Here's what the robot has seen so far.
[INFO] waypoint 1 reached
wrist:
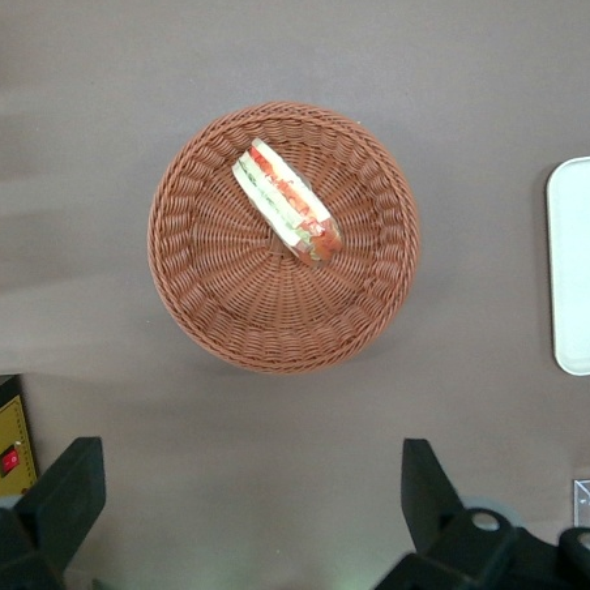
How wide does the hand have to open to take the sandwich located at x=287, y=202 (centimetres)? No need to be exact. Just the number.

5

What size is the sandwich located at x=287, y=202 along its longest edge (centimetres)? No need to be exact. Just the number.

15

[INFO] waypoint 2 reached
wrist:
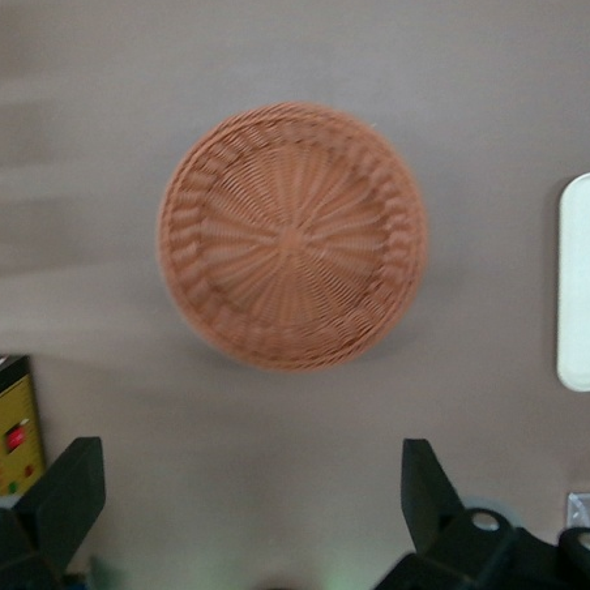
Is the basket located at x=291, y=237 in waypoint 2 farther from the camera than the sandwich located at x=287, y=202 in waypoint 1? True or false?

True.

